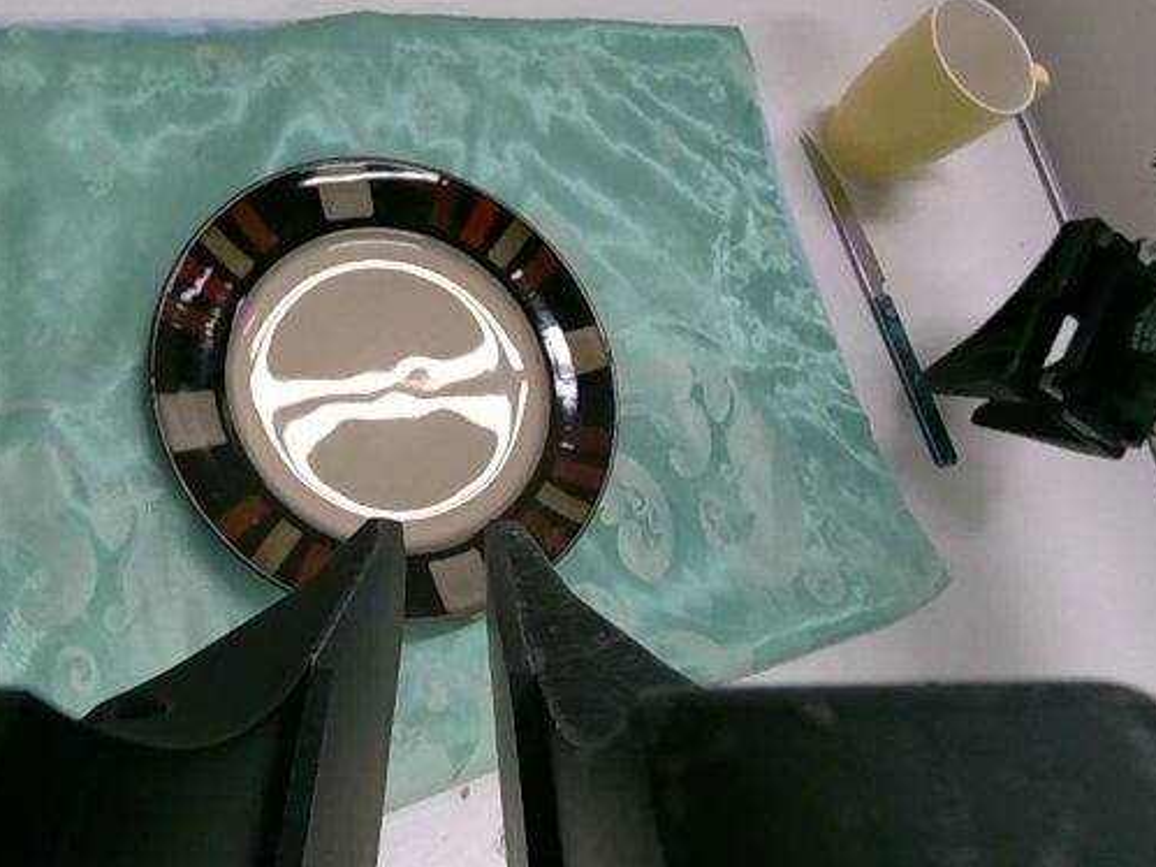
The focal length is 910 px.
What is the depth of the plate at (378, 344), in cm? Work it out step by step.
Physical size ~ 21.9 cm
Edge pixels: (155, 329), (612, 437)
Size in the image = sqrt((612 - 155)**2 + (437 - 329)**2) = 470 px
Depth = focal length * physical size / size in the image = 910 * 21.9 / 470 = 42.4 cm
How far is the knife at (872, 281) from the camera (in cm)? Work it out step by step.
Physical size ~ 22.6 cm
Edge pixels: (815, 141), (948, 465)
Size in the image = sqrt((948 - 815)**2 + (465 - 141)**2) = 350 px
Depth = focal length * physical size / size in the image = 910 * 22.6 / 350 = 58.8 cm
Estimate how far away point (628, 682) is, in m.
0.080
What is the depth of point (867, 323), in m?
0.571
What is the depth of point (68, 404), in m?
0.373
